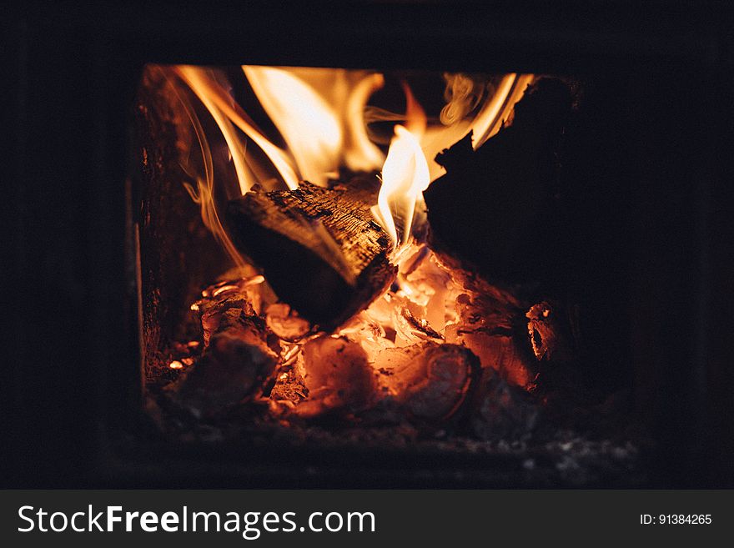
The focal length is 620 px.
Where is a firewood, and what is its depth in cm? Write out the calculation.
Location: (504, 192)
Edge pixels: (472, 268), (549, 78)
Apparent size = √((549 − 472)² + (268 − 78)²) = 205 px
Real size ≈ 14.1 cm
Depth = focal length × real size / apparent size = 620 × 14.1 / 205 = 42.6 cm
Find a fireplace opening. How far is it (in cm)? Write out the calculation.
Location: (379, 268)
Edge pixels: (133, 177), (630, 364)
Apparent size = √((630 − 133)² + (364 − 177)²) = 531 px
Real size ≈ 37.4 cm
Depth = focal length × real size / apparent size = 620 × 37.4 / 531 = 43.7 cm
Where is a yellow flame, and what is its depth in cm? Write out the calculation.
Location: (403, 175)
Edge pixels: (394, 255), (409, 88)
Apparent size = √((409 − 394)² + (255 − 88)²) = 168 px
Real size ≈ 12.8 cm
Depth = focal length × real size / apparent size = 620 × 12.8 / 168 = 47.2 cm
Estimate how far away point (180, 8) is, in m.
0.349
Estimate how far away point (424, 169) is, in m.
0.470
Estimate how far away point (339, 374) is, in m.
0.411
